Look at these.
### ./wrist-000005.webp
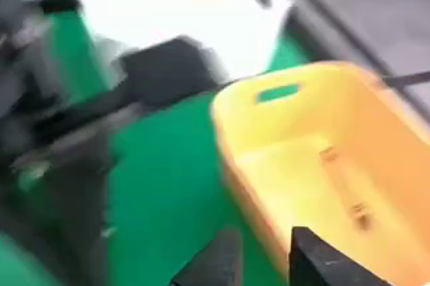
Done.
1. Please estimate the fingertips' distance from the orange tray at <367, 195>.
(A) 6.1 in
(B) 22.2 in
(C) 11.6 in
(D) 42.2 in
C
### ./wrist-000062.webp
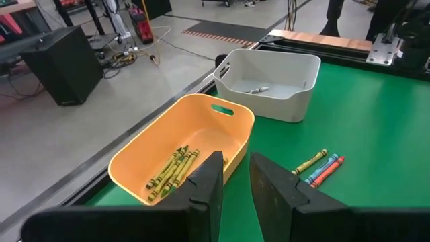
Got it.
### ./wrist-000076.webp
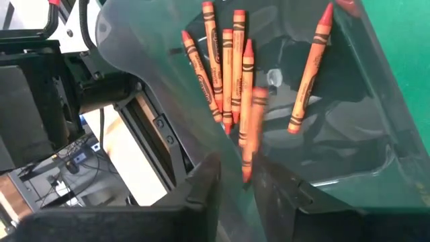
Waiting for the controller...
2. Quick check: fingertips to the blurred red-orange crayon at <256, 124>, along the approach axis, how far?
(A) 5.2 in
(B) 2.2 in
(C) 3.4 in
C
